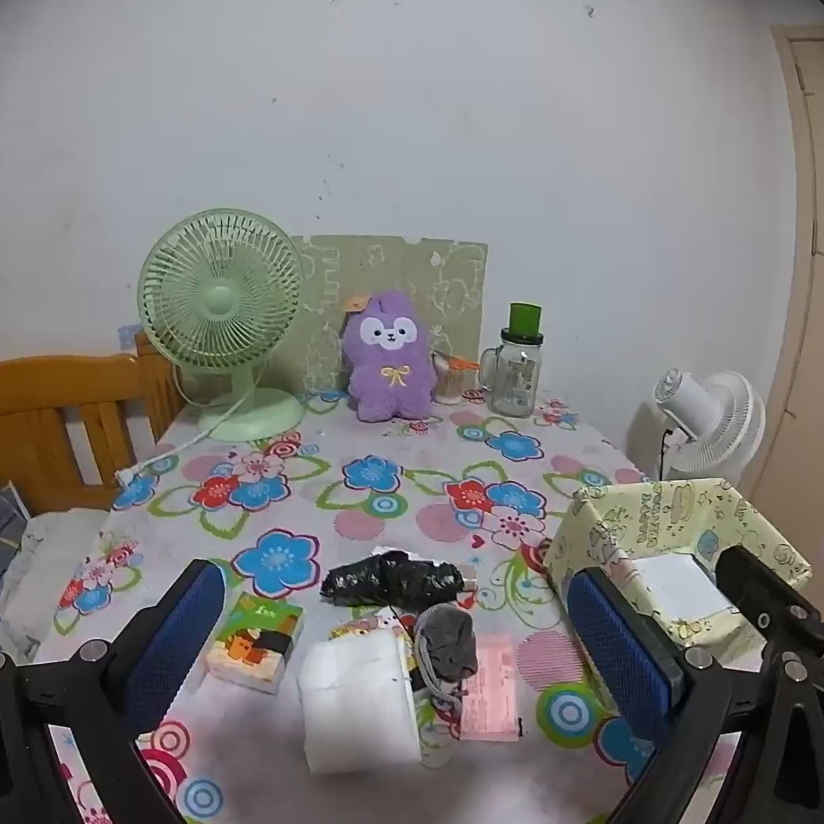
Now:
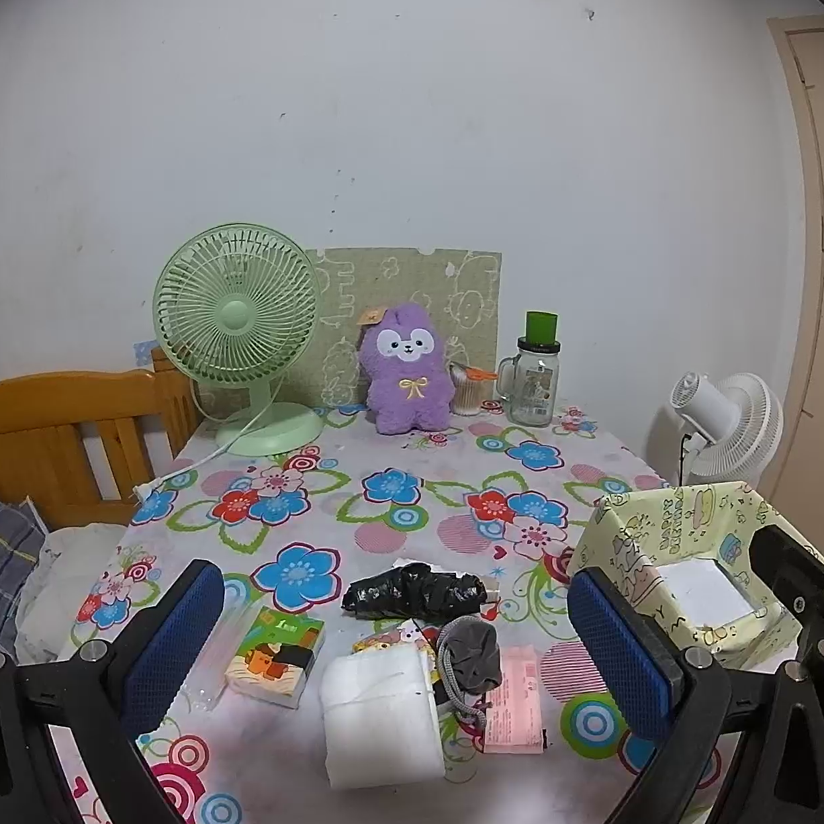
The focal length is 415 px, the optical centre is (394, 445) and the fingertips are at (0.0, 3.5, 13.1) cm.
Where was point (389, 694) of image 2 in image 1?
[366, 680]
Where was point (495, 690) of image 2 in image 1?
[472, 678]
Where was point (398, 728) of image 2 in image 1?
[375, 714]
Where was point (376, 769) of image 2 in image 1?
[354, 755]
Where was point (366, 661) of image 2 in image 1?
[344, 647]
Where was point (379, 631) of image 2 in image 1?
[357, 618]
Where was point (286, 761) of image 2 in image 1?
[266, 746]
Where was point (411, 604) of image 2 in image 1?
[389, 592]
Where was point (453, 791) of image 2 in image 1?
[430, 777]
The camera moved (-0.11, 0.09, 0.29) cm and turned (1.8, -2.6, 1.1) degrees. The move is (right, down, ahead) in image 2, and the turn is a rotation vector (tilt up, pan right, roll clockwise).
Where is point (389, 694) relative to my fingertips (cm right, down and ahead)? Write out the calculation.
Same point in image 1: (366, 680)
Lens distortion: too large to triangulate
Estimated depth ≈ 21.0 cm
Right of the camera ≈ -0.3 cm
Down from the camera ≈ 14.5 cm
Offset = (right, down, depth) − fingertips = (-0.3, 14.5, 21.0) − (0.0, 3.5, 13.1) = (-0.3, 11.0, 7.9) cm
Would the fingertips close on that exact spot? no
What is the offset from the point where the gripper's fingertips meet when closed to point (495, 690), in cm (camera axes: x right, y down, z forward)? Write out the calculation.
Same point in image 1: (472, 678)
Lens distortion: too large to triangulate
Estimated depth ≈ 24.5 cm
Right of the camera ≈ 7.1 cm
Down from the camera ≈ 17.0 cm
Offset = (right, down, depth) − fingertips = (7.1, 17.0, 24.5) − (0.0, 3.5, 13.1) = (7.1, 13.5, 11.4) cm
Would the fingertips close on that exact spot? no
